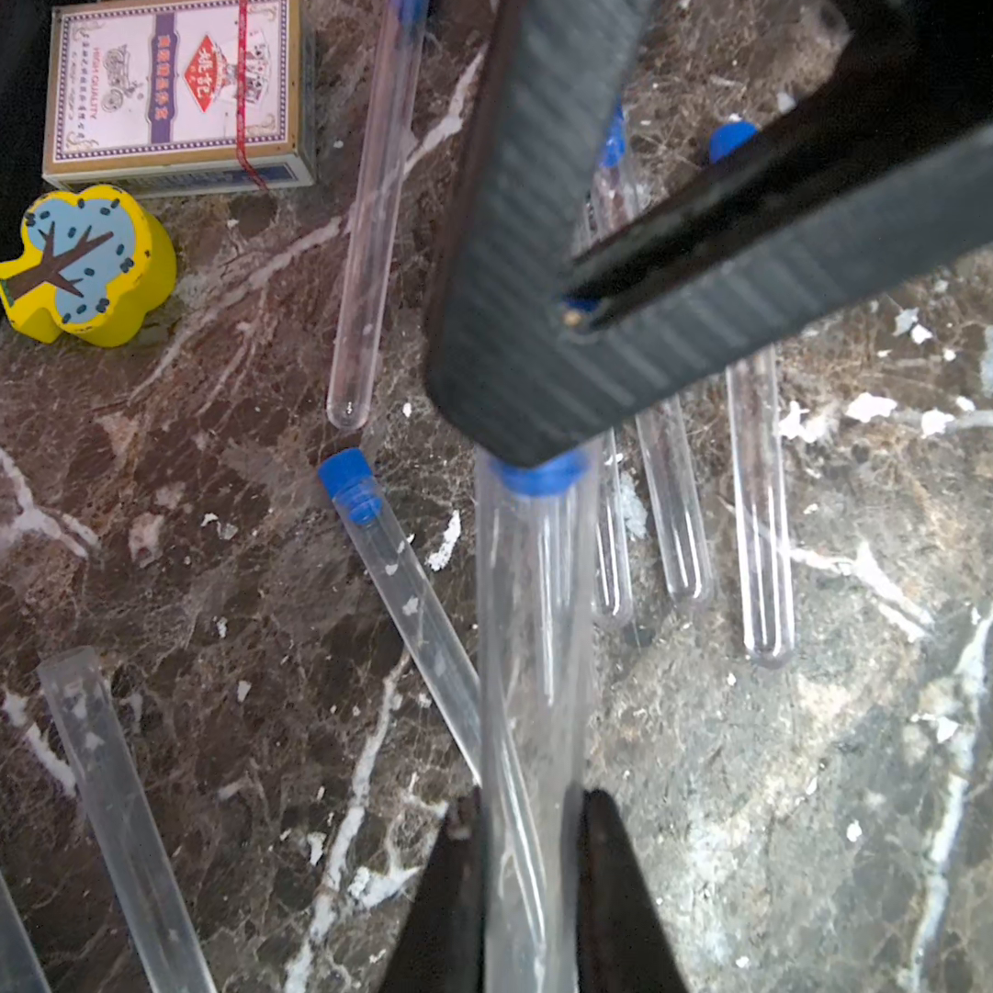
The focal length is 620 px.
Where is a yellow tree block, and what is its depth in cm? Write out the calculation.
Pixel: (95, 271)
Opposite edges: (26, 335), (139, 205)
Size in the image = √((139 - 26)² + (335 - 205)²) = 172 px
True size ≈ 5.7 cm
Depth = focal length × true size / size in the image = 620 × 5.7 / 172 = 20.5 cm
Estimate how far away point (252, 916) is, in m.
0.192
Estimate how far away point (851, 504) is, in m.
0.196
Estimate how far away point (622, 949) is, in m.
0.065
